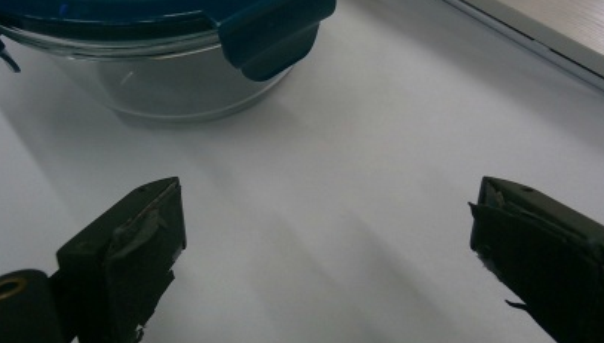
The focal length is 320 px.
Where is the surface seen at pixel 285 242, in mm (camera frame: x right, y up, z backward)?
(-7, -29, -133)

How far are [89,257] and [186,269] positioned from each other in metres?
0.073

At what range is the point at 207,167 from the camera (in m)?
0.149

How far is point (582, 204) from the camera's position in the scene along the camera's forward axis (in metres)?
0.148

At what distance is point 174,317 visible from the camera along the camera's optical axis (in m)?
0.117

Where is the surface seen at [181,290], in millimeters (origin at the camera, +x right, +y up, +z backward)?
(-46, -45, -122)

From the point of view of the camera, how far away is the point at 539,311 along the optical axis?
0.071 metres

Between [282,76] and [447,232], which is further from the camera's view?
[282,76]

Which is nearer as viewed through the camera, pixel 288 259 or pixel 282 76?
pixel 288 259

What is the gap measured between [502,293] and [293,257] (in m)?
0.083

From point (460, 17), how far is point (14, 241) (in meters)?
0.270

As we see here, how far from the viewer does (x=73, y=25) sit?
3.68 inches

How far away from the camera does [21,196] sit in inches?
5.38

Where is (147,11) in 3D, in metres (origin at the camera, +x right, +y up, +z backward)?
(-0.045, 0.047, -0.093)

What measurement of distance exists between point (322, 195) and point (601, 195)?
0.130 m

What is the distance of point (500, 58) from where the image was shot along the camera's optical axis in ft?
0.638

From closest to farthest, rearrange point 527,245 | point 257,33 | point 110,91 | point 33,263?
point 527,245 → point 257,33 → point 33,263 → point 110,91

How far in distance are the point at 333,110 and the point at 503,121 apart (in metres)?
0.091

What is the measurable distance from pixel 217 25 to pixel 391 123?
104 millimetres

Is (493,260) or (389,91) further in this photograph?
(389,91)

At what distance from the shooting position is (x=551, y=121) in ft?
0.563

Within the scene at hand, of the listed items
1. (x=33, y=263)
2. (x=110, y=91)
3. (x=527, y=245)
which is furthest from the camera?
(x=110, y=91)

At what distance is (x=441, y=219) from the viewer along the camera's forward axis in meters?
0.141
